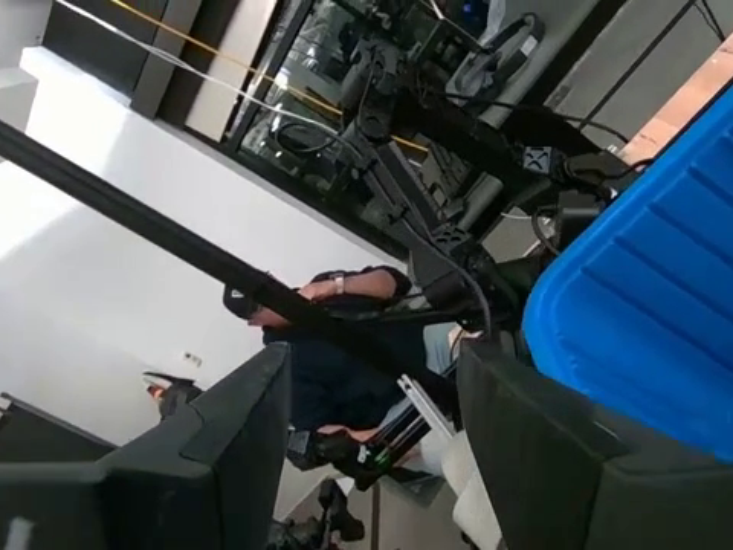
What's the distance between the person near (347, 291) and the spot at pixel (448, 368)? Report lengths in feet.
2.9 feet.
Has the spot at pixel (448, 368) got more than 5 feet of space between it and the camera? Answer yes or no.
No.
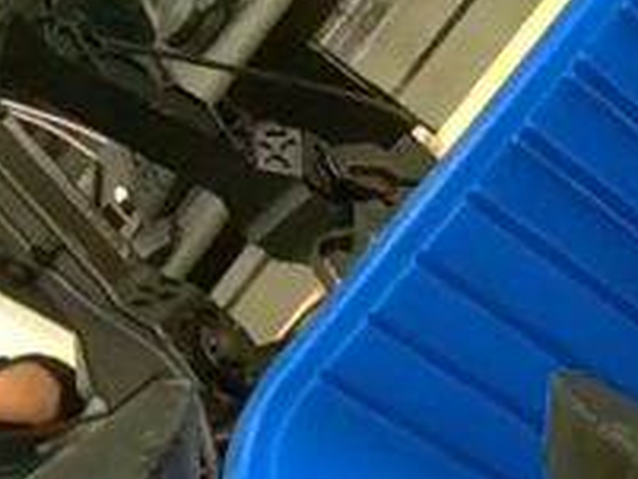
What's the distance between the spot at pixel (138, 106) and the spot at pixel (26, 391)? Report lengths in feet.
3.9 feet.
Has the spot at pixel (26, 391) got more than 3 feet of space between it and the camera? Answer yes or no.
Yes.
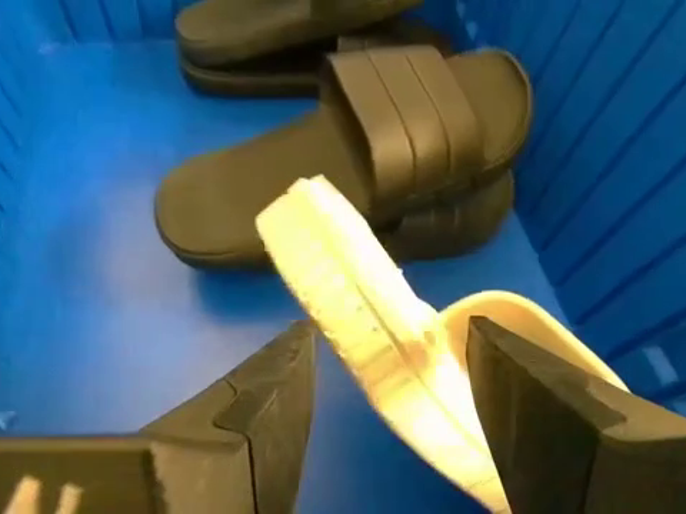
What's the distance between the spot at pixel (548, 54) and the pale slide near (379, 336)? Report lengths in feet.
0.9 feet.
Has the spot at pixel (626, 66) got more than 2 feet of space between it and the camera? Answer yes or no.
No.
